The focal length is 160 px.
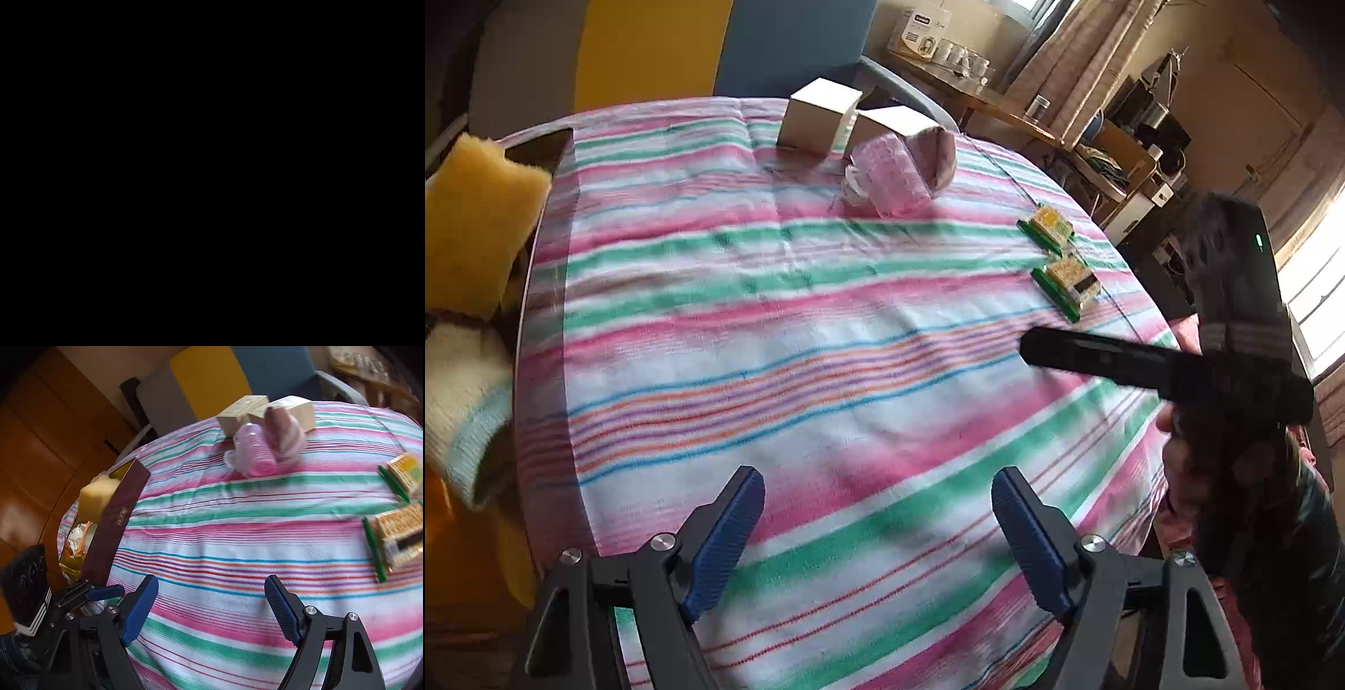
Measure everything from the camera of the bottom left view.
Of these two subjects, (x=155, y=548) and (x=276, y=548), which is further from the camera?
(x=155, y=548)

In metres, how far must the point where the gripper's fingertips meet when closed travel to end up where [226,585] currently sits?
0.019

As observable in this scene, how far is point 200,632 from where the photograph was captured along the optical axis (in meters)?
0.124

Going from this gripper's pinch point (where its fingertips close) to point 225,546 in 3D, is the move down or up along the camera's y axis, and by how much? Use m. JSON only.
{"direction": "up", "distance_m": 0.022}

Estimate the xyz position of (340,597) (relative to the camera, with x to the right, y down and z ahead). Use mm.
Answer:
(99, 50, 87)

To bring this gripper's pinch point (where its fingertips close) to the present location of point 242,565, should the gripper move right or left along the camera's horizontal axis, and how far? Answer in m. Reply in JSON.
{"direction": "right", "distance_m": 0.027}

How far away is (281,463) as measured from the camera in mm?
181

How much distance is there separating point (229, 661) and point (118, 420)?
72.55 inches

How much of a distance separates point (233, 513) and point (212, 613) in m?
0.105

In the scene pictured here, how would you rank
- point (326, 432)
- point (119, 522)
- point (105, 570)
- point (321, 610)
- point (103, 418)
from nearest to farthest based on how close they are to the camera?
point (321, 610) → point (326, 432) → point (105, 570) → point (119, 522) → point (103, 418)

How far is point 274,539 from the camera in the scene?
0.460ft

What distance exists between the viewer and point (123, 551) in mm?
236

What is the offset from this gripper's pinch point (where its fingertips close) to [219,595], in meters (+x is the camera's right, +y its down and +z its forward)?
(0.007, 0.020, 0.007)

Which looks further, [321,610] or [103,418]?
[103,418]

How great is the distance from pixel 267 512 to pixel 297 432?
10.0cm

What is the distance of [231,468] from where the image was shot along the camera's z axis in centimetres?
21.7

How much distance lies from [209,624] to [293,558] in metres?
0.092

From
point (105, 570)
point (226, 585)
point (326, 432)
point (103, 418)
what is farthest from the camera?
point (103, 418)

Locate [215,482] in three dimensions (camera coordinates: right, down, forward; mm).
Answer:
(6, -67, 218)

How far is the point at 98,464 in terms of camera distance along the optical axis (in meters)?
1.061

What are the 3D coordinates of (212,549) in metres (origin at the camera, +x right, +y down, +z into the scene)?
(0.002, 0.018, 0.165)

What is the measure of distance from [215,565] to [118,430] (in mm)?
1690

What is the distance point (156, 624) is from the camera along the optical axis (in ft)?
0.477

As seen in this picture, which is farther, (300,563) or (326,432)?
(326,432)

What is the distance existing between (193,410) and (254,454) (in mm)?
918

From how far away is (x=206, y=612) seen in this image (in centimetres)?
13.2

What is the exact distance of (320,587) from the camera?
0.329ft
